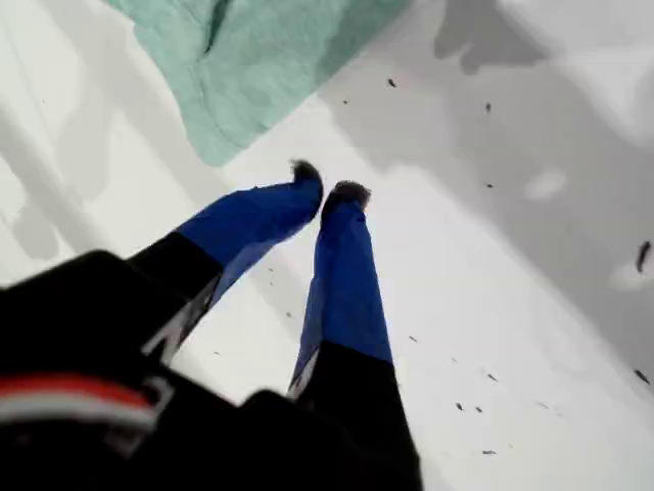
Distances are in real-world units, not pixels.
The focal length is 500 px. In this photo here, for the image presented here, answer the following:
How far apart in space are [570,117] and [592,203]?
29 mm

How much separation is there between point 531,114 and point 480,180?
0.030 meters

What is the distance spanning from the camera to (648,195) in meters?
0.155

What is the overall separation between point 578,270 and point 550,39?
0.080 meters

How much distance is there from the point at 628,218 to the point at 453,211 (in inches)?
2.32

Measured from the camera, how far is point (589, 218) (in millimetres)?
169

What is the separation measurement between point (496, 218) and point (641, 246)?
1.83 inches

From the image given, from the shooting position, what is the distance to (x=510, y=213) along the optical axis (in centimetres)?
18.4

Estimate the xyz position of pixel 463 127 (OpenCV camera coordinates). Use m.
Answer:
(0.050, -0.042, 0.179)

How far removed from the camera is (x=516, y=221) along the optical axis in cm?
18.4

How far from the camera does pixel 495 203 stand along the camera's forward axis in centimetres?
18.5

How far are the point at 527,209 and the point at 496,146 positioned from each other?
0.025 meters

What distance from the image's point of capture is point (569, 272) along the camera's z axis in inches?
7.20

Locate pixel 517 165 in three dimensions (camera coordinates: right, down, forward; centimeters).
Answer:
(6.7, -2.8, 17.4)

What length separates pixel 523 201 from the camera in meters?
0.179

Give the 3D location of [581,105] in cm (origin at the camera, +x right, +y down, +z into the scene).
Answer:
(7.8, -4.3, 15.4)

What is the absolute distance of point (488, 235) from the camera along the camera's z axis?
19.4cm

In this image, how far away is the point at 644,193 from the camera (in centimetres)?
15.5
